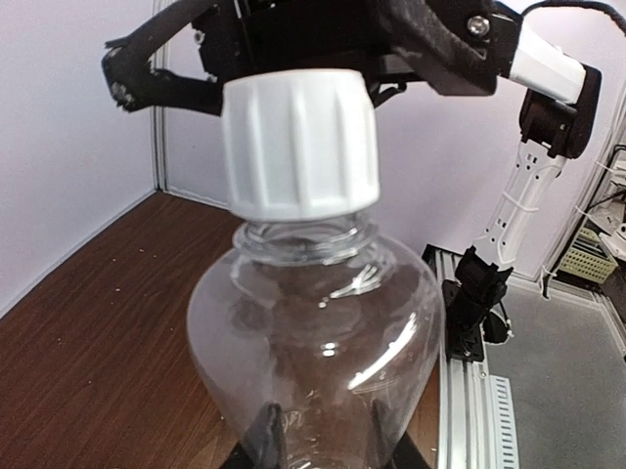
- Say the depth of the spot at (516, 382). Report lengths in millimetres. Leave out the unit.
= 451
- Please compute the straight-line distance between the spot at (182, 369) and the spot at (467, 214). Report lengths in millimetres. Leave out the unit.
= 630
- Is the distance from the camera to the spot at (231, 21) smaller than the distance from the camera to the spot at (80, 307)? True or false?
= True
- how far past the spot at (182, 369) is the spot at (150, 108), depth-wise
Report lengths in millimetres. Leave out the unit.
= 288
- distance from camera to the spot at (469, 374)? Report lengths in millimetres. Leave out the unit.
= 458
